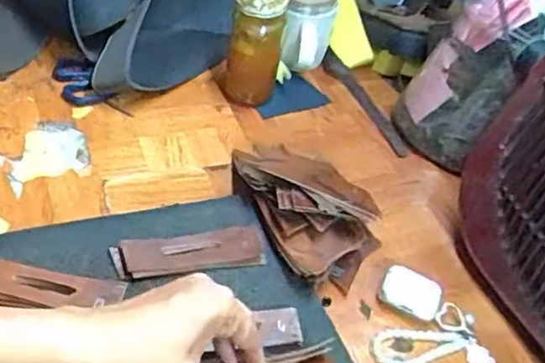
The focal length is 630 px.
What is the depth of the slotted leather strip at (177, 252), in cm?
55.1
